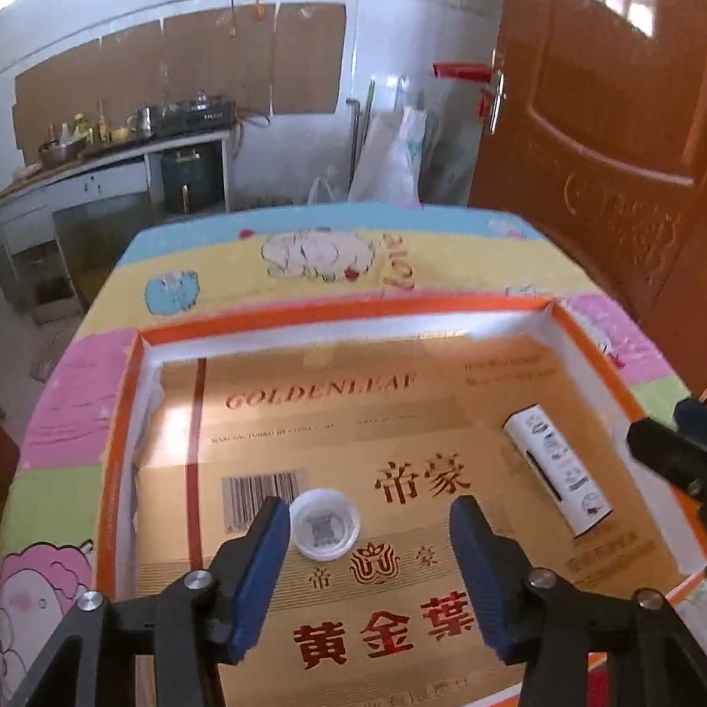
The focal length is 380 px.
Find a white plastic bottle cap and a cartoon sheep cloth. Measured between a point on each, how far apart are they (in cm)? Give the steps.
White plastic bottle cap: pixel (324, 517), depth ≈ 15.7 cm
Cartoon sheep cloth: pixel (328, 256), depth ≈ 33.9 cm
Offset in the image plane ≈ 18.9 cm
Depth offset = 33.9 − 15.7 = 18.2 cm
Straight-line distance = √(offset in the image plane² + depth offset²) = √(18.9² + 18.2²) = 26.2 cm
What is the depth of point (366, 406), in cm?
21.6
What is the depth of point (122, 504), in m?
0.15
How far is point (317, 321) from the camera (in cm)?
23.5
